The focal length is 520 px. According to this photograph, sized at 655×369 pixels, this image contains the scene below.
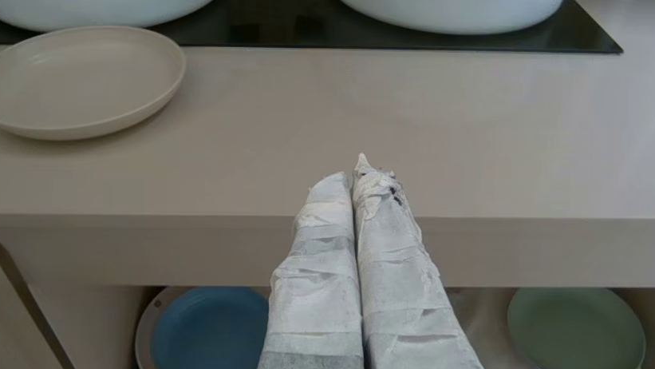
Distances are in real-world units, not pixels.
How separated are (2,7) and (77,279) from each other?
34.6 cm

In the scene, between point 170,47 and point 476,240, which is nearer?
point 476,240

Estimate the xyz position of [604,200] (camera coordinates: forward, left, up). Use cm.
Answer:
(40.8, -21.8, -1.3)

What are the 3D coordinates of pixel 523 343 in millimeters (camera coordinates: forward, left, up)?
(759, -294, -237)

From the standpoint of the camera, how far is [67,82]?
49.9 cm

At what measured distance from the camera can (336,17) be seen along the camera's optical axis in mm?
632

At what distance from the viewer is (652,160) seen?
1.475 ft

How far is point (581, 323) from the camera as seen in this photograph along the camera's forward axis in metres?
0.789

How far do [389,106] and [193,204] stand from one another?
21.6cm

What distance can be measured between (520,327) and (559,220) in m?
0.448

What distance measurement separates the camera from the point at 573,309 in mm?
805

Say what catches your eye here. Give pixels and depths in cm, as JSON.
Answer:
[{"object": "blue plate", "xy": [207, 343], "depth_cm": 74.5}, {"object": "green plate", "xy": [575, 336], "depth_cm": 77.3}]

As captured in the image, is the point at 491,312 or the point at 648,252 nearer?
the point at 648,252

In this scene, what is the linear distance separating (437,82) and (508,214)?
0.191 metres

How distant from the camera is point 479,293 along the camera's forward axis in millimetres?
831

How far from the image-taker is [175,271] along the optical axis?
1.358 ft

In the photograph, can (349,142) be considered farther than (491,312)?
No

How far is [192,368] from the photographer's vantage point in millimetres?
712
